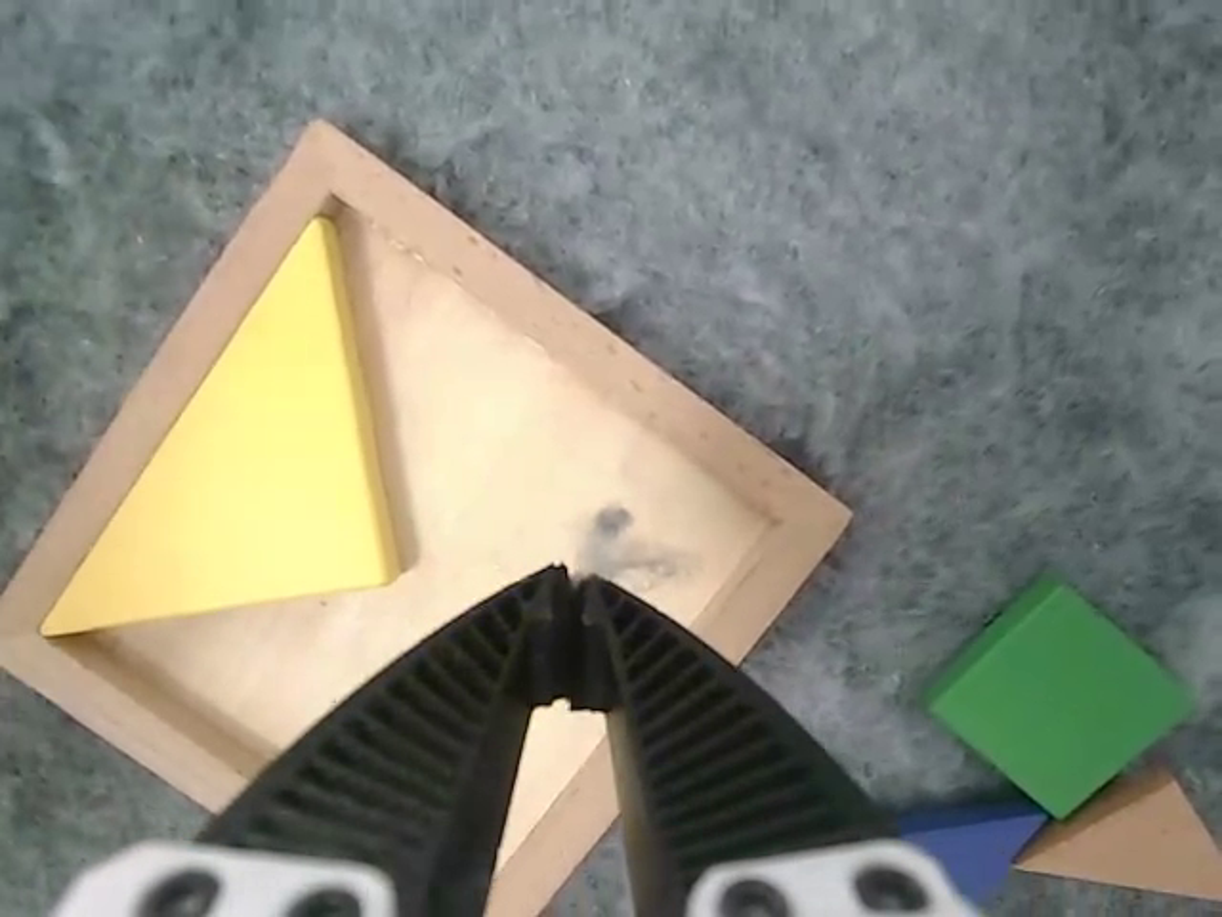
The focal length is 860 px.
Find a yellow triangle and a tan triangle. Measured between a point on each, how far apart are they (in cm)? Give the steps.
Yellow triangle: at (258, 488), depth ≈ 16.9 cm
Tan triangle: at (1137, 841), depth ≈ 17.0 cm
Offset in the image plane ≈ 18.6 cm
Depth offset = 17.0 - 16.9 = 0.1 cm
Distance = √(offset in the image plane² + depth offset²) = √(18.6² + 0.1²) = 18.6 cm
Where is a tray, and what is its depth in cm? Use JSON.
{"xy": [631, 402], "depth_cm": 17.0}
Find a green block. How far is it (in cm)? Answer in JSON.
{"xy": [1054, 698], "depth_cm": 16.8}
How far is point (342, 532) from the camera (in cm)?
17.0
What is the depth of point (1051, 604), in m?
0.165
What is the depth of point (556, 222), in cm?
17.2
